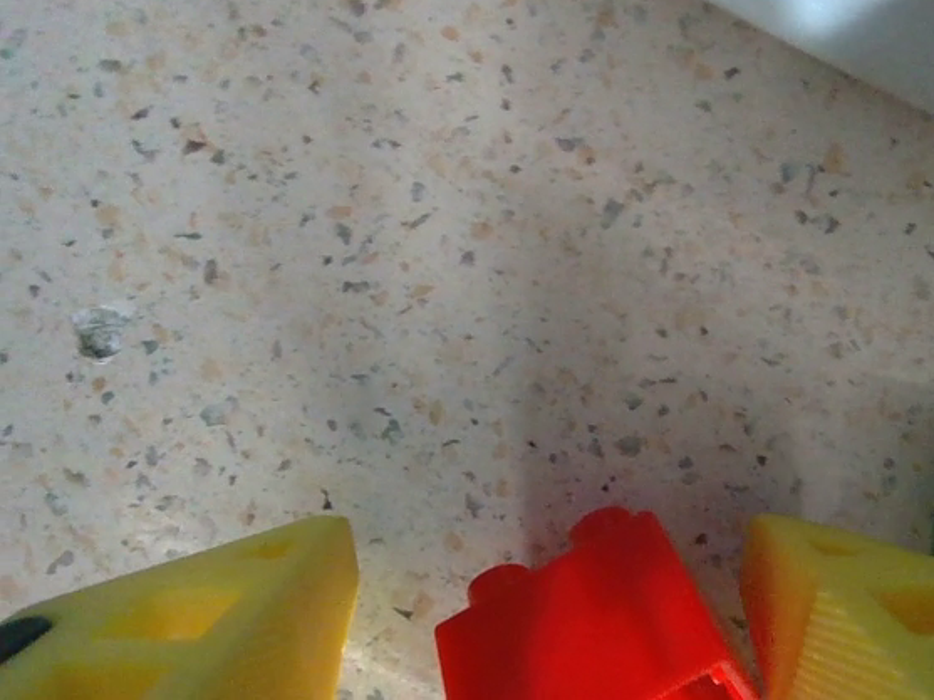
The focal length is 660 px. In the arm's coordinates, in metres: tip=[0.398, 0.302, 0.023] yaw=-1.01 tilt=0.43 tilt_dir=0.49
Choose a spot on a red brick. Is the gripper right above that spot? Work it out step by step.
Red brick: at (586, 633)
Spot straight below the gripper: (547, 547)
Offset right in the image ≈ 0.003 m
Offset up in the image ≈ -0.003 m
Image right, in the arm's axes = (cos(yaw), sin(yaw)) = (cos(-1.01), sin(-1.01)) = (0.532, -0.847)
Image up, in the arm's axes = (-sin(yaw), cos(yaw)) = (0.847, 0.532)
Move = offset right * image right + offset up * image up = 0.003 * (0.532, -0.847) + (-0.003) * (0.847, 0.532) = (-0.001, -0.004) m
Goal = tip + move = (0.398, 0.302) + (-0.001, -0.004) = (0.397, 0.298) m
Length of the move = sqrt((-0.001)^2 + (-0.004)^2) = 0.004 m
Lined up (within 0.02 m)? 0.004 < 0.02, so yes
